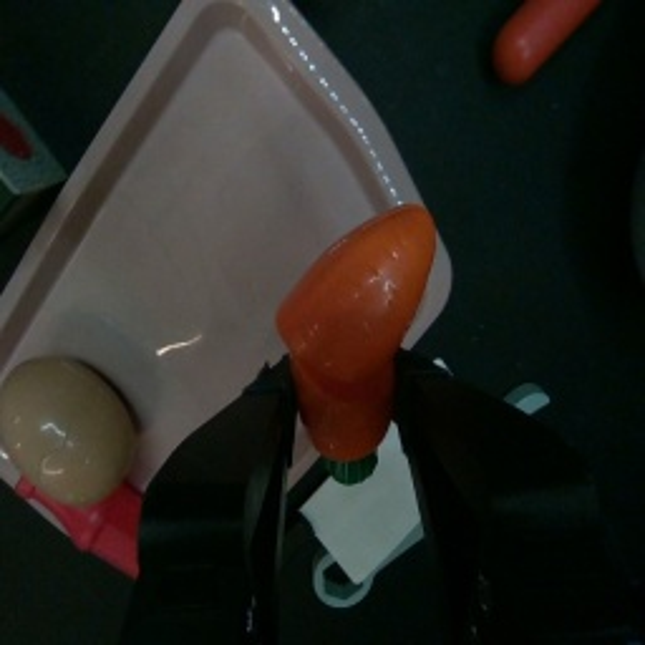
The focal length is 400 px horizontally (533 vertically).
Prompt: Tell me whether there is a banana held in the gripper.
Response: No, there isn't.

Prompt: Report the depth value at the point at (414, 195). (in millimeters)
Response: 170 mm

Prompt: How far away does the pink plate @ (177, 228) sit from the point where this was shot in millimeters?
Response: 173 mm

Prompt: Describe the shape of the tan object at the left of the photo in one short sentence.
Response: It is rounded and egg-shaped.

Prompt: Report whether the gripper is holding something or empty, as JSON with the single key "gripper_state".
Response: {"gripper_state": "holding something"}

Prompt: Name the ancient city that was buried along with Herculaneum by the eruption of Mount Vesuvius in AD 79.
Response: Pompeii

